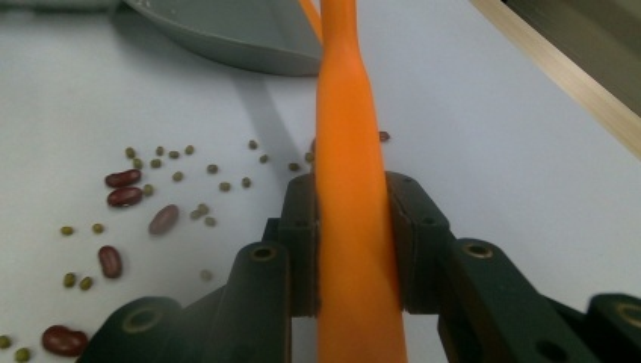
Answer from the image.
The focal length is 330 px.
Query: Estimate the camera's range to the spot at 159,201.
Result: The spot at 159,201 sits about 0.158 meters away.
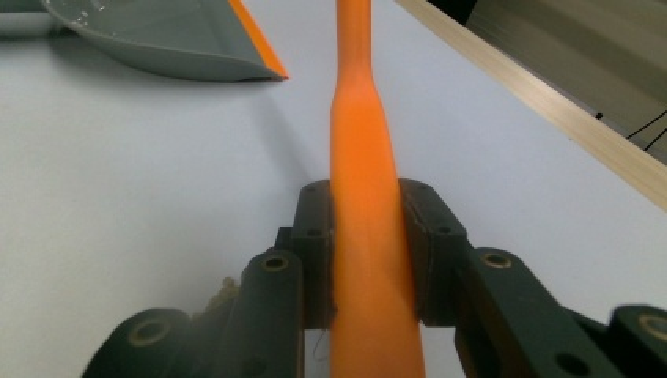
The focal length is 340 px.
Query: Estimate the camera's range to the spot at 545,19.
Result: The spot at 545,19 sits about 1.203 meters away.
